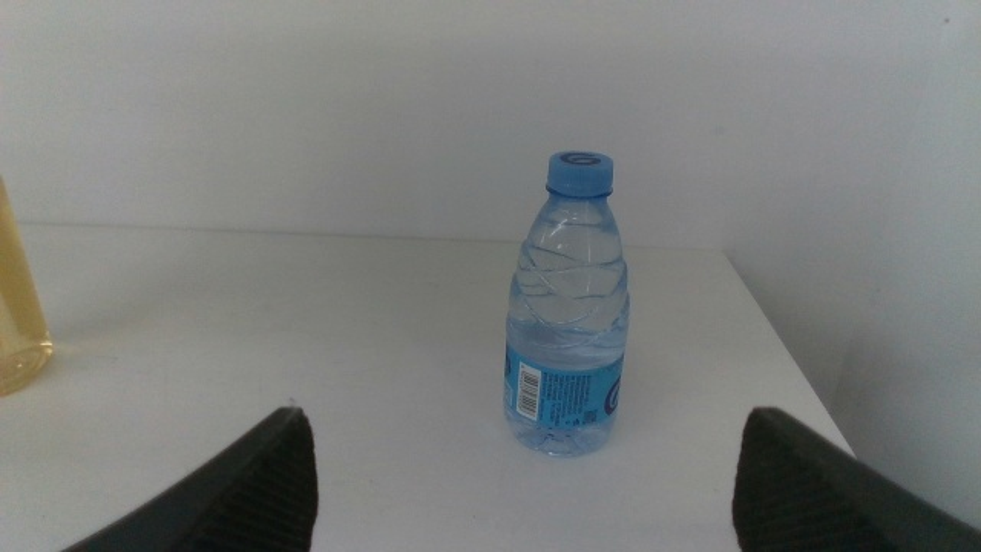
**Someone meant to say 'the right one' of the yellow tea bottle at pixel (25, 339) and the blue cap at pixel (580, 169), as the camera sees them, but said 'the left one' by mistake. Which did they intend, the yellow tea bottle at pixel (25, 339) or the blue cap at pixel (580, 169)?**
the blue cap

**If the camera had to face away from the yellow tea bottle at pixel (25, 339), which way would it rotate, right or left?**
right

